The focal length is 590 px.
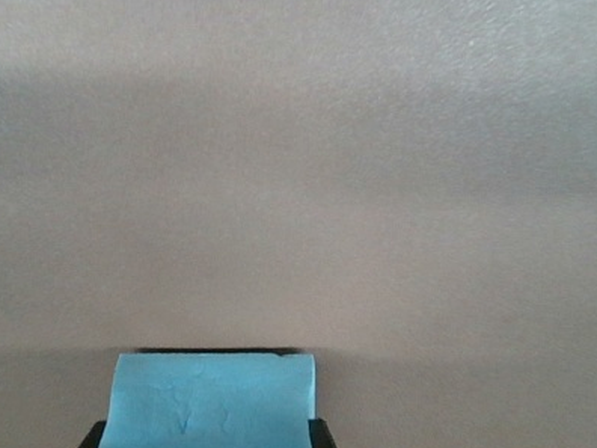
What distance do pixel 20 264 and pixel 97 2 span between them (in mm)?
78

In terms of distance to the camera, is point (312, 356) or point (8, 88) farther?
point (312, 356)

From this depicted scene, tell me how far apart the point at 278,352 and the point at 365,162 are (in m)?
0.06

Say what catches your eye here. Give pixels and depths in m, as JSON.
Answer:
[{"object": "light blue block", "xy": [208, 417], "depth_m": 0.147}]

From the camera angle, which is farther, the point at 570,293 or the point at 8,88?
the point at 570,293

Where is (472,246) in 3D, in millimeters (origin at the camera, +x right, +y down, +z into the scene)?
(51, 7, 177)

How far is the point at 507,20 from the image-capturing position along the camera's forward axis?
0.529 ft

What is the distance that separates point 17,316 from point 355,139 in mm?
114

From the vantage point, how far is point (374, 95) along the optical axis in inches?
6.43

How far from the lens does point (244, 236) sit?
0.17 meters

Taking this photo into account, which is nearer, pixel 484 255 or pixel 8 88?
pixel 8 88

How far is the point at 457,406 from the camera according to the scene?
0.19 meters

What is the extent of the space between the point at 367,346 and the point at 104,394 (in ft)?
0.28

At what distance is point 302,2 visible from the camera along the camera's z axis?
0.510ft

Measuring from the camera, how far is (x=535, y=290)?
0.597 feet

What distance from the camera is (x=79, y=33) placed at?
6.00 inches

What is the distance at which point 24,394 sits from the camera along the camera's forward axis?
0.18m

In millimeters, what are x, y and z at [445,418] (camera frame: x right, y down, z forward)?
(47, 63, 191)
